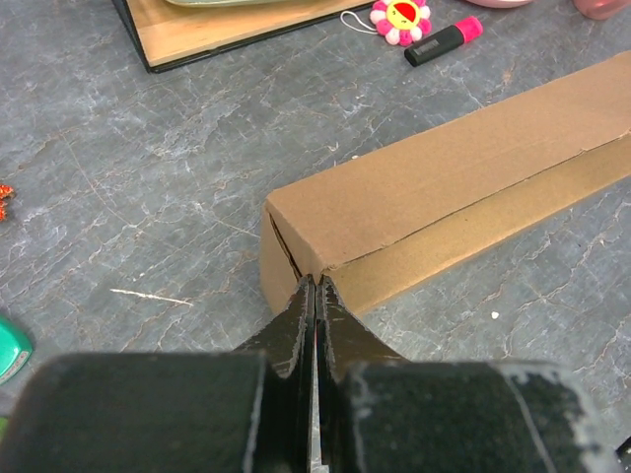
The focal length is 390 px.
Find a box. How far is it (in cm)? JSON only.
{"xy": [395, 216], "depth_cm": 16.8}
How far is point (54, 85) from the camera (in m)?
0.368
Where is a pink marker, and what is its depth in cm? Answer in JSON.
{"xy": [460, 33], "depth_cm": 44.9}
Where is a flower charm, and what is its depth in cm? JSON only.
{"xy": [401, 20], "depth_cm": 44.1}
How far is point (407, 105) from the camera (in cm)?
42.3
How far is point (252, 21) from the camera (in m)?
0.410
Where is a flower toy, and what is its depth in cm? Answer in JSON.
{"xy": [7, 192], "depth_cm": 32.2}
